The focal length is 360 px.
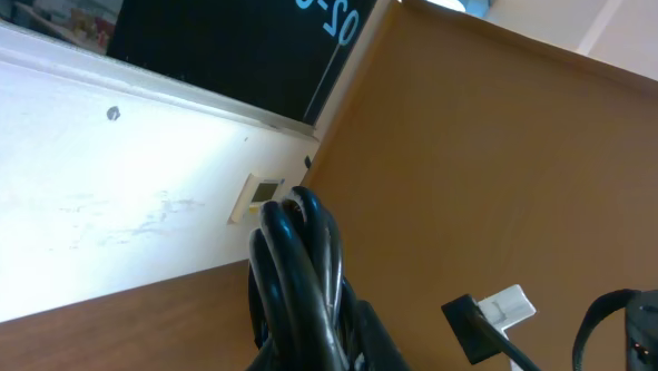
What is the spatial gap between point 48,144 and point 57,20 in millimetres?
145

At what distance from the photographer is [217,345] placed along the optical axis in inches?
25.98

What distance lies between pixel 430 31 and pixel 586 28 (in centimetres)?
107.9

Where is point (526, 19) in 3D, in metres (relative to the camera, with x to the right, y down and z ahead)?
(0.893, -0.751, 1.608)

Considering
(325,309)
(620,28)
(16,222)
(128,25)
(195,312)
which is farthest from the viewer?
(620,28)

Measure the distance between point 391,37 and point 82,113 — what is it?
28.91 inches

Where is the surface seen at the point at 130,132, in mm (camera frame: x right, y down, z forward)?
(-284, -77, 526)

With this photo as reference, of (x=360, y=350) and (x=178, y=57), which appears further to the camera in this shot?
(x=178, y=57)

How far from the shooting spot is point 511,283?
0.782m

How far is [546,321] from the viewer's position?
747 mm

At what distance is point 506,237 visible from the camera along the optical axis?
0.792 meters

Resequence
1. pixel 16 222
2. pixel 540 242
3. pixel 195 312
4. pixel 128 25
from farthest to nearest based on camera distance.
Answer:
pixel 540 242, pixel 195 312, pixel 128 25, pixel 16 222

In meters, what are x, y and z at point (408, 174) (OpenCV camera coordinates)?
(0.199, -0.028, 0.905)

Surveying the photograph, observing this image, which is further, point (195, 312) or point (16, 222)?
point (195, 312)

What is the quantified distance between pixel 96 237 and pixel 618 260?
0.948m

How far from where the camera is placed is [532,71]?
2.539 feet

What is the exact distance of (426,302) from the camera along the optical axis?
0.868 m

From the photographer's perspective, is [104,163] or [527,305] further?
[104,163]

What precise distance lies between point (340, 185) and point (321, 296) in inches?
36.46

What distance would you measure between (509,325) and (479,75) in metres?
0.734

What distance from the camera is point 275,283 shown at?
0.233 feet

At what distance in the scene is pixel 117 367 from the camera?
1.744 feet

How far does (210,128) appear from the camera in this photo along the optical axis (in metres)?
0.648
